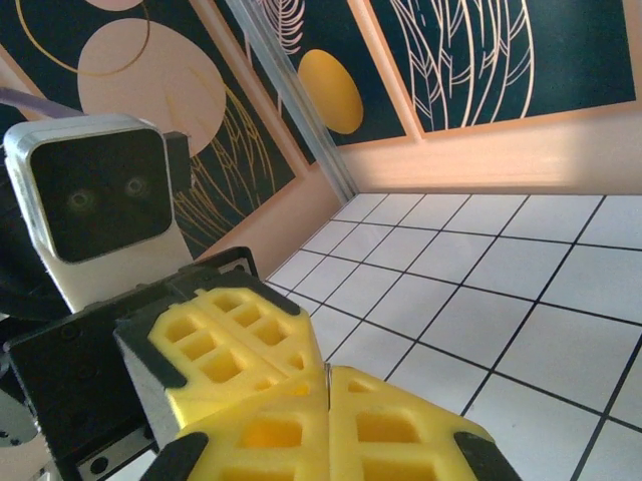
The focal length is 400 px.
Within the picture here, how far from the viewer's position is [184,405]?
10.1 centimetres

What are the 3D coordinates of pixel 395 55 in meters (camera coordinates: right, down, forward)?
(0.120, -0.302, 0.630)

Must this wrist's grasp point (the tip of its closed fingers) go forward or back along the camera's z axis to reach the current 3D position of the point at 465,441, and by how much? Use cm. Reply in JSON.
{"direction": "back", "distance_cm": 3.3}

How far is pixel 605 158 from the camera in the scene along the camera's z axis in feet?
1.67

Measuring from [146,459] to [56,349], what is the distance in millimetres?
519

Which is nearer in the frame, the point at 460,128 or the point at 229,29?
the point at 460,128

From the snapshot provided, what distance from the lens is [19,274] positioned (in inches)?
7.16

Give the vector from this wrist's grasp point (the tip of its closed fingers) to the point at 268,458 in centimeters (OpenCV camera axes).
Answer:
(-1.0, -0.3, -3.5)

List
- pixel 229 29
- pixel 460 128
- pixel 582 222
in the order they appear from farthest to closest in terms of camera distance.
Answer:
pixel 229 29 → pixel 460 128 → pixel 582 222

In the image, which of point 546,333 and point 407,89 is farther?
point 407,89

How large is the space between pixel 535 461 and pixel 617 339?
140mm

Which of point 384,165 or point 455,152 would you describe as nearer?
point 455,152

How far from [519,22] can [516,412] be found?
1.452ft

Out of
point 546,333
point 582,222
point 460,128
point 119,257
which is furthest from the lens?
point 460,128

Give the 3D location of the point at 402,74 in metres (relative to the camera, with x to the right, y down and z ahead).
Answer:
(0.134, -0.278, 0.645)

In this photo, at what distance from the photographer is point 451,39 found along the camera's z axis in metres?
0.55

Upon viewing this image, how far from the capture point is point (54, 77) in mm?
629

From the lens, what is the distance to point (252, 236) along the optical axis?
2.772ft

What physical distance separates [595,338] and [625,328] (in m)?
0.03

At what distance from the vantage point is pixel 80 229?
12.7cm

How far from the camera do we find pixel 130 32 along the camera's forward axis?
0.68 metres

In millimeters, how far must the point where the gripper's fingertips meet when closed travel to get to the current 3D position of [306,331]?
33

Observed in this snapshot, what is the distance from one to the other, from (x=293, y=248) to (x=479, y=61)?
0.52 metres

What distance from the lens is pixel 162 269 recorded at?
0.16 meters

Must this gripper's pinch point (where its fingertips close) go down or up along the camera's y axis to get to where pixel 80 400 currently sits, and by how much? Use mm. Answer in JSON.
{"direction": "down", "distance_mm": 18}

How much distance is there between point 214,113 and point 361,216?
0.36 meters

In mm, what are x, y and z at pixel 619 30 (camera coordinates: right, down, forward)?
(316, -226, 416)
